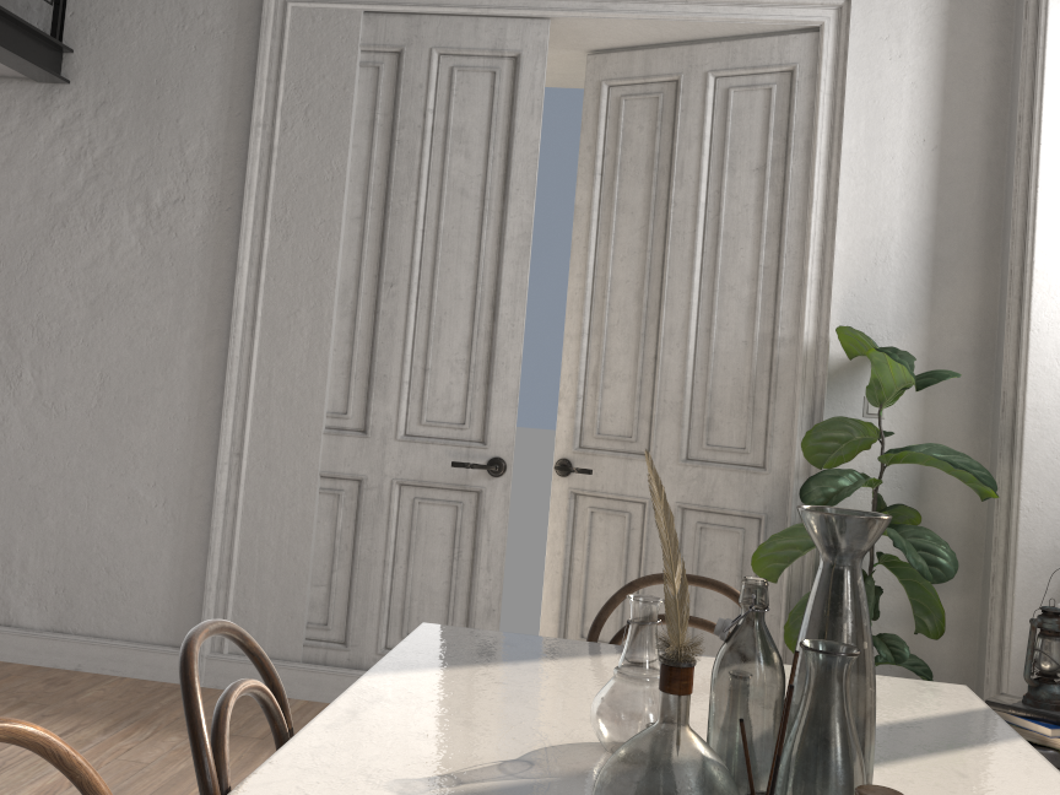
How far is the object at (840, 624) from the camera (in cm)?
136.3
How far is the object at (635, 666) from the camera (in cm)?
156.0
